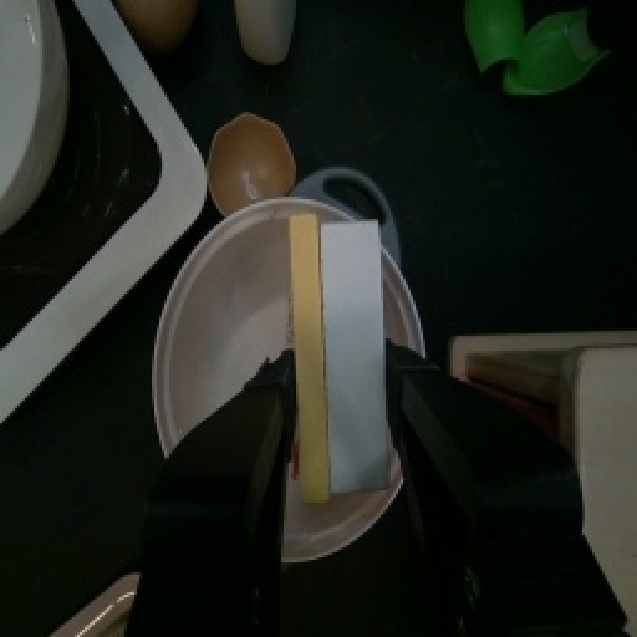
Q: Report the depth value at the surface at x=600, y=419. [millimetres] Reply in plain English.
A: The camera sees the surface at x=600, y=419 at a depth of 120 mm.
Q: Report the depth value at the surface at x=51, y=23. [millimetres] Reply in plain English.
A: The camera sees the surface at x=51, y=23 at a depth of 148 mm.
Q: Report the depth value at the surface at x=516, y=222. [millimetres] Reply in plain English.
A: The camera sees the surface at x=516, y=222 at a depth of 228 mm.
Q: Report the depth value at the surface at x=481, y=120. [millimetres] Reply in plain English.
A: The camera sees the surface at x=481, y=120 at a depth of 228 mm.
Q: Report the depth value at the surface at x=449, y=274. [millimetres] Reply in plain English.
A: The camera sees the surface at x=449, y=274 at a depth of 225 mm.
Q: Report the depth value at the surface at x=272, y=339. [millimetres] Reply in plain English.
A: The camera sees the surface at x=272, y=339 at a depth of 207 mm.
